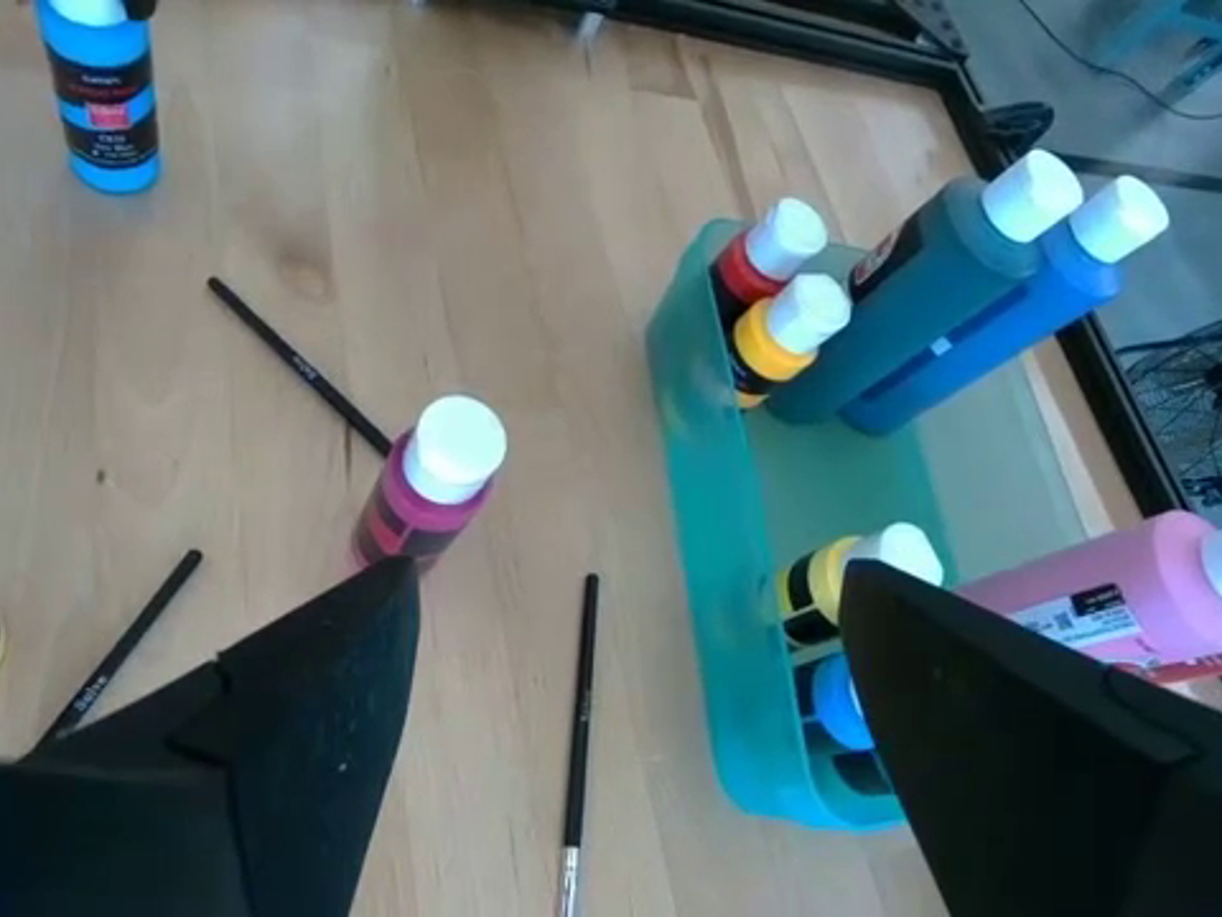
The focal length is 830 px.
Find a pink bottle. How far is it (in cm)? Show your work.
Location: (1144, 597)
Opposite edges: (1134, 529), (1158, 659)
Apparent size = √((1158 - 1134)² + (659 - 529)²) = 132 px
Physical size ≈ 4.6 cm
Distance from the camera = focal length × physical size / apparent size = 830 × 4.6 / 132 = 28.9 cm
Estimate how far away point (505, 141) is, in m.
0.436
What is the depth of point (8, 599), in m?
0.265
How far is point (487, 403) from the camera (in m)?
0.365
